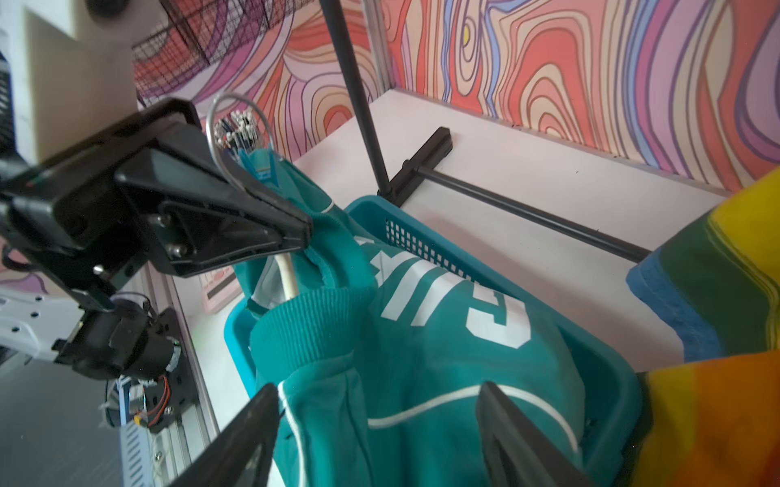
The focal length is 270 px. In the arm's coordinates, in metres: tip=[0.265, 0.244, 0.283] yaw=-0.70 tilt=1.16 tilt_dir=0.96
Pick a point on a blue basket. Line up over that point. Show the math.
Blue basket: at (613, 394)
Where the gripper would land: (430, 456)
Error right in the image ≈ 0.153 m
Error up in the image ≈ 0.029 m
Image right, in the arm's axes = (cos(yaw), sin(yaw)) = (cos(-0.70), sin(-0.70)) = (0.765, -0.644)
Image up, in the arm's axes = (-sin(yaw), cos(yaw)) = (0.644, 0.765)
Move = error right × image right + error up × image up = 0.153 × (0.765, -0.644) + 0.029 × (0.644, 0.765) = (0.136, -0.076) m
Target = tip + move = (0.265, 0.244) + (0.136, -0.076) = (0.401, 0.168) m
Length of the move = √(0.136² + (-0.076)²) = 0.156 m
Already lined up (within 0.02 m)? 0.156 ≥ 0.02, so no
